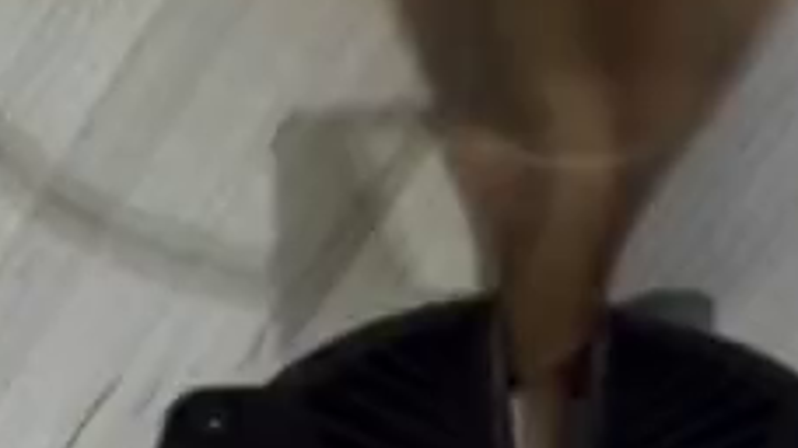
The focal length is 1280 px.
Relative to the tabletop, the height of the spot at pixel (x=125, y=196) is 0.0 centimetres.
